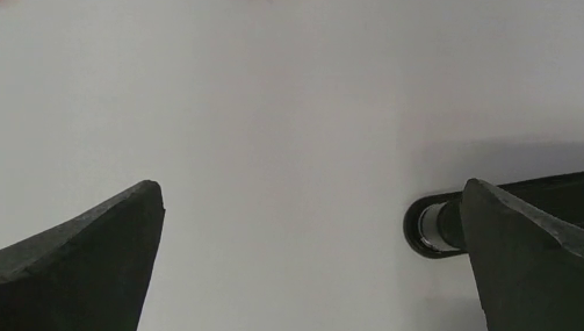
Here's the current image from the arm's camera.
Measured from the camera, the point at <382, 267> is 0.338 metres away.
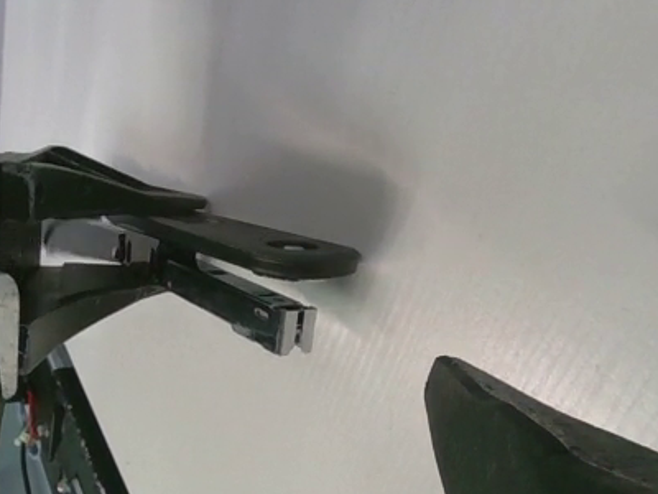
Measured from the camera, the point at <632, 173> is 0.176 metres away.
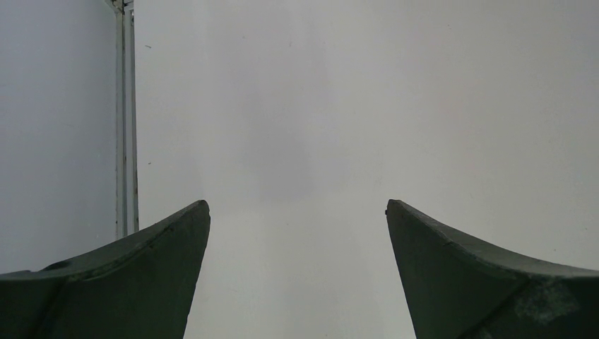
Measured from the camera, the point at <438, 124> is 0.353 metres away.
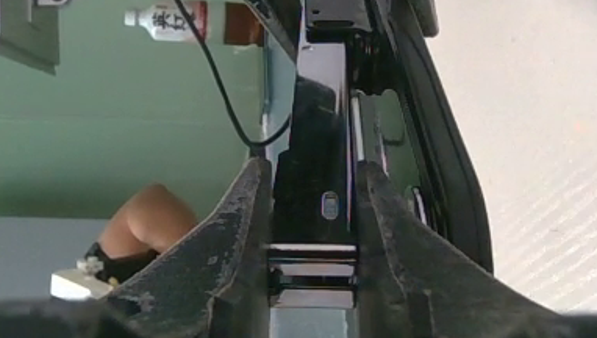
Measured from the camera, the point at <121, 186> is 2.256 metres away.
